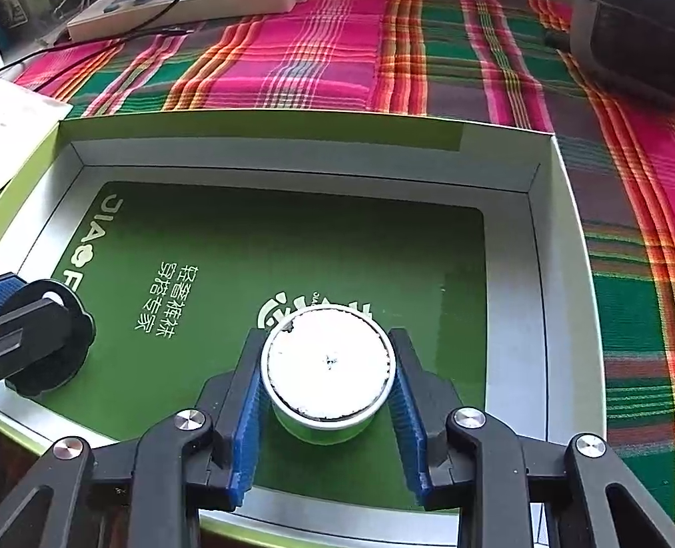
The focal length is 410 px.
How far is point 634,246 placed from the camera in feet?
0.512

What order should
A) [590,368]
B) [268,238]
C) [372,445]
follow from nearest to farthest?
[590,368] → [372,445] → [268,238]

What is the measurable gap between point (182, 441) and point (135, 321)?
0.088 meters

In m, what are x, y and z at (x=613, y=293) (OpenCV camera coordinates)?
(0.116, 0.011, 0.145)

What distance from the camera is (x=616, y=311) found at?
0.140m

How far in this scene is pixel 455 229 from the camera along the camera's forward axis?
0.162 metres

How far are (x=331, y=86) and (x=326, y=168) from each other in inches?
3.24

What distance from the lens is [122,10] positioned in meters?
0.303

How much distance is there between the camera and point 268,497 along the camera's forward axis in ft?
0.370

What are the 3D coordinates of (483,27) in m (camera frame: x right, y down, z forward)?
(0.123, -0.199, 0.277)

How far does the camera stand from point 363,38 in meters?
0.266

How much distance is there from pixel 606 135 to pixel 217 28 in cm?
30.9

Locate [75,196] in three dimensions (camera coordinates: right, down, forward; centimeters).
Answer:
(-14.3, -3.9, 18.8)

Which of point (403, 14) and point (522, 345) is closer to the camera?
point (522, 345)

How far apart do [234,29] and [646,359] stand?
353 millimetres

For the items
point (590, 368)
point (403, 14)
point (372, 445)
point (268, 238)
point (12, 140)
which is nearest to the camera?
point (590, 368)

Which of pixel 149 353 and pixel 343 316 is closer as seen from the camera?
pixel 343 316

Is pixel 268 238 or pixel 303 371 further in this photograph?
pixel 268 238

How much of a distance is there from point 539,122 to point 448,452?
201 mm

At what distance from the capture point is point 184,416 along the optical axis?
0.082 meters

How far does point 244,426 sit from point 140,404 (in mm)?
70

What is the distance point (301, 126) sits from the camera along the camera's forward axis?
6.31 inches

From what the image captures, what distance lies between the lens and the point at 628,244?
0.514 ft
